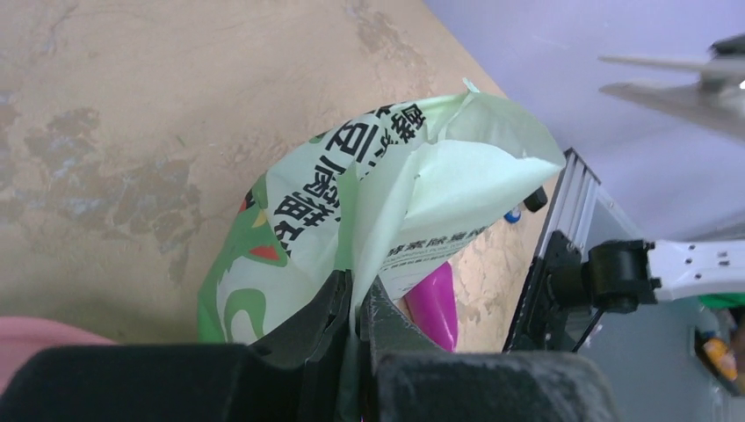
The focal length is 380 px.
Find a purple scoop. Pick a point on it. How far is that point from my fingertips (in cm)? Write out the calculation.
Where the fingertips would meet: pixel (358, 278), depth ≈ 14.8 cm
Purple scoop: pixel (430, 298), depth ≈ 39.8 cm
Ahead = object depth − fingertip depth = 39.8 − 14.8 = 25.0 cm
Right of the fingertips ≈ 6.3 cm
Down from the fingertips ≈ 6.4 cm
Distance = √(ahead² + right² + down²) = √(25.0² + 6.3² + 6.4²) = 26.6 cm
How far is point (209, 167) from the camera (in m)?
0.367
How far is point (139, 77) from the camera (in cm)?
35.6
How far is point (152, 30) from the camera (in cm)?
37.6
